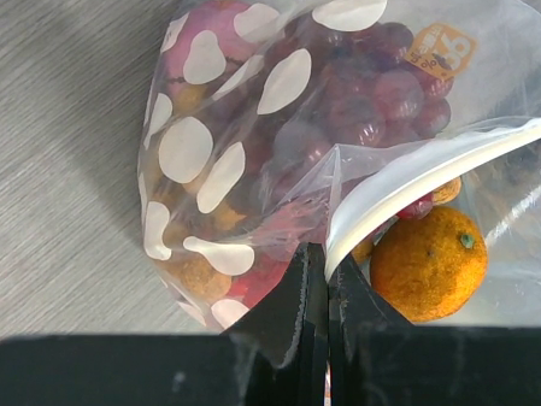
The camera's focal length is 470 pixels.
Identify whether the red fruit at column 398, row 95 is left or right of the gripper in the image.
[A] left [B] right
B

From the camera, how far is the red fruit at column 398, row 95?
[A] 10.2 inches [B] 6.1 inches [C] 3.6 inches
B

